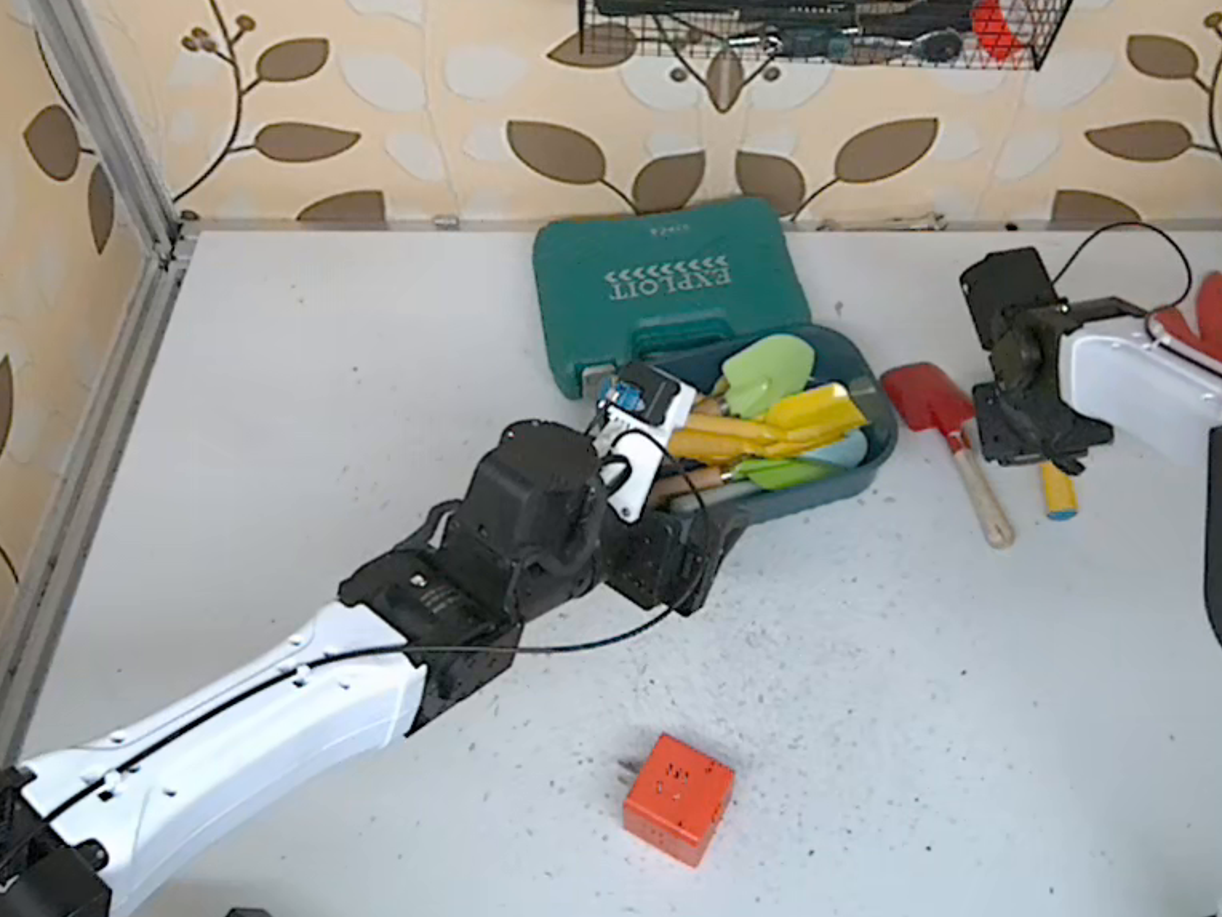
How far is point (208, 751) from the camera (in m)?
0.490
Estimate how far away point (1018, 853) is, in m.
0.846
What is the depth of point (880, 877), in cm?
83.8
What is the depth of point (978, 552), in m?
0.997
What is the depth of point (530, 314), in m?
1.138
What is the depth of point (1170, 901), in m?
0.821
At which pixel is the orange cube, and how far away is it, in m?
(678, 797), 0.808 m
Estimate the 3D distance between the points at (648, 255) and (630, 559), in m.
0.463
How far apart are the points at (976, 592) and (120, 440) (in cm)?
77.5
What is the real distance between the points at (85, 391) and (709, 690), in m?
0.684
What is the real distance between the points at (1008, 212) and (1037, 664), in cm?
51.3
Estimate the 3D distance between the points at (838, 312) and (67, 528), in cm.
74.7
